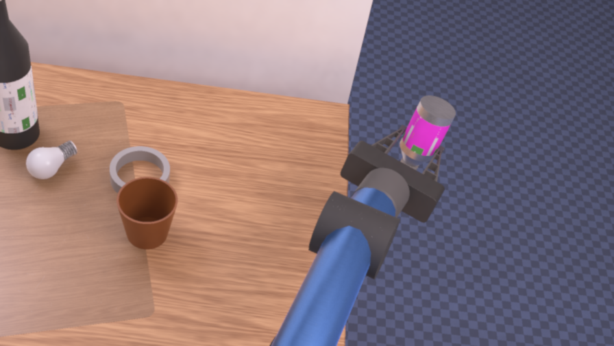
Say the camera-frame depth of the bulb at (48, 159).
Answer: About 1.36 meters from the camera.
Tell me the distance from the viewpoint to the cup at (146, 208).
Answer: That's 1.35 meters.
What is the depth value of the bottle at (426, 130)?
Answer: 1.36 meters, roughly.
